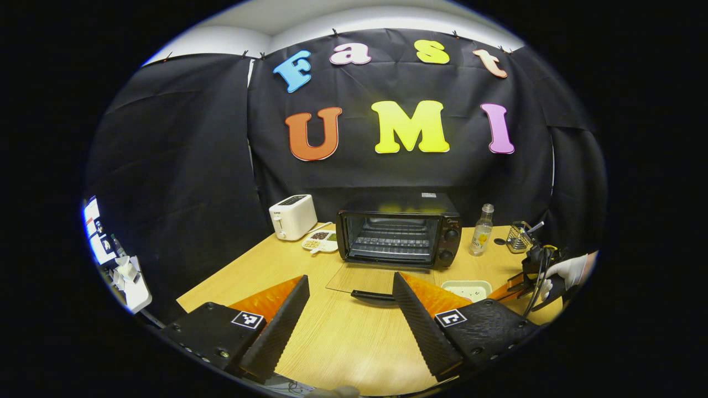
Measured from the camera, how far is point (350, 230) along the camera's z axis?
51.2 centimetres

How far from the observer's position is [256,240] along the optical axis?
0.886 m

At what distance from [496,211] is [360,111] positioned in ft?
2.815

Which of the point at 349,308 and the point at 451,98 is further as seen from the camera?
the point at 451,98

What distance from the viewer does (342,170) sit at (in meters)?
0.819

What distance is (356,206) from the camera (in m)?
0.496

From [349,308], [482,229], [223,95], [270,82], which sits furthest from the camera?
[270,82]

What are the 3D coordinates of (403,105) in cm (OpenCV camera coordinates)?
(23.2, -49.6, 66.3)

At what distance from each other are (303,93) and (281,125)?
23.1 centimetres

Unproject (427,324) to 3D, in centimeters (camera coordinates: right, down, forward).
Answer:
(4.0, 7.4, 6.6)

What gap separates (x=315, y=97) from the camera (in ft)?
2.425

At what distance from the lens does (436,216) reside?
383 mm

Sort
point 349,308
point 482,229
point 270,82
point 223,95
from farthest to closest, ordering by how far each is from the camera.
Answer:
1. point 270,82
2. point 223,95
3. point 482,229
4. point 349,308

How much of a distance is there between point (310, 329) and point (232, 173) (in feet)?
2.748

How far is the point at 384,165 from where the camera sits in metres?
0.771

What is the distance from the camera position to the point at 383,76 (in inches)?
24.55

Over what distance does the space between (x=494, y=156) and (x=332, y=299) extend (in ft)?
2.922

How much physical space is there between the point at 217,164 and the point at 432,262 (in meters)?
0.982

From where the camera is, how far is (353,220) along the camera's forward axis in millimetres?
524

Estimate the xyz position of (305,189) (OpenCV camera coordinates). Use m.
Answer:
(-0.235, -0.073, 0.871)

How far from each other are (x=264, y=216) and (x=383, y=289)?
80.9cm

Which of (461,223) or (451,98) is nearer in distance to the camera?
(461,223)

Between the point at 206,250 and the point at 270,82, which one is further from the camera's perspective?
the point at 270,82
